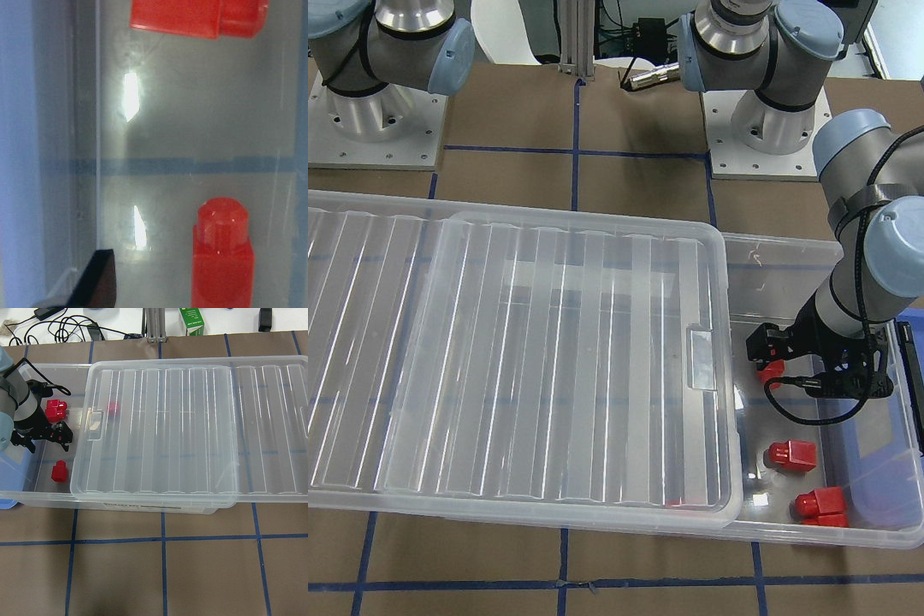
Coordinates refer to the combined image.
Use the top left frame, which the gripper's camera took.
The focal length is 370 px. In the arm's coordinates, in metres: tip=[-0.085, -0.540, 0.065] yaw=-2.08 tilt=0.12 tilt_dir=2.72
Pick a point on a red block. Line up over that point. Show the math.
Red block: at (223, 258)
Where the gripper would land: (215, 211)
Gap right in the image ~ 0.004 m
Gap up in the image ~ -0.021 m
Image right, in the arm's axes = (cos(yaw), sin(yaw)) = (cos(-2.08), sin(-2.08)) = (-0.487, -0.873)
Image up, in the arm's axes = (-sin(yaw), cos(yaw)) = (0.873, -0.487)
Move = gap right * image right + gap up * image up = 0.004 * (-0.487, -0.873) + (-0.021) * (0.873, -0.487) = (-0.020, 0.007) m
Target = tip + move = (-0.085, -0.540) + (-0.020, 0.007) = (-0.105, -0.533) m
Distance to move = sqrt((-0.020)**2 + 0.007**2) = 0.021 m
Lined up to begin with (within 0.02 m)? 0.021 >= 0.02, so no
